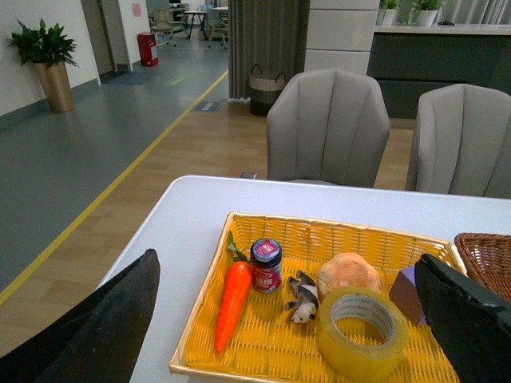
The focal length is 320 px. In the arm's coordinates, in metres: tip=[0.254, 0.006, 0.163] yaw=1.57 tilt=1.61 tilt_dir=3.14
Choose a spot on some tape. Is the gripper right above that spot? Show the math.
Tape: at (366, 363)
Where the gripper would land: below the picture
Gap right in the picture ≈ 0.127 m
Gap up in the picture ≈ 0.150 m
Picture right, in the arm's axes = (cos(yaw), sin(yaw)) = (cos(1.57), sin(1.57)) = (0.001, 1.000)
Picture up, in the arm's axes = (-sin(yaw), cos(yaw)) = (-1.000, 0.001)
Move = gap right × picture right + gap up × picture up = 0.127 × (0.001, 1.000) + 0.150 × (-1.000, 0.001) = (-0.150, 0.127) m
New position = tip + move = (0.254, 0.006) + (-0.150, 0.127) = (0.104, 0.133) m
Length of the move = √((-0.150)² + 0.127²) = 0.197 m
Lined up (within 0.02 m)? 0.197 ≥ 0.02, so no
